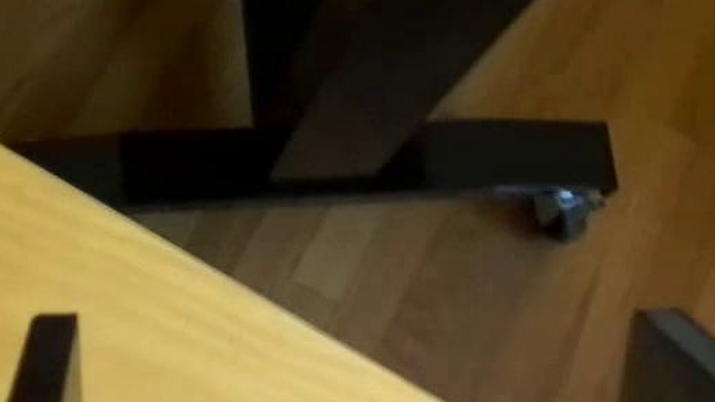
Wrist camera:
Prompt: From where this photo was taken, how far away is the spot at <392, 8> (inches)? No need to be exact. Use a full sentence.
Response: Along the camera's viewing axis, the spot at <392, 8> is 24 in out.

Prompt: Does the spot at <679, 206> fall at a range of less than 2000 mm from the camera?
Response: Yes.

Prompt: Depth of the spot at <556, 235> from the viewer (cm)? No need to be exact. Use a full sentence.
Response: The spot at <556, 235> sits 118 cm from the camera.

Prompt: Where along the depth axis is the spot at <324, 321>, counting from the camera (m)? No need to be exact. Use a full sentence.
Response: Measured from the camera, the spot at <324, 321> is 1.10 m away.

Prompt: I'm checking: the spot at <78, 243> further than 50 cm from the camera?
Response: No.

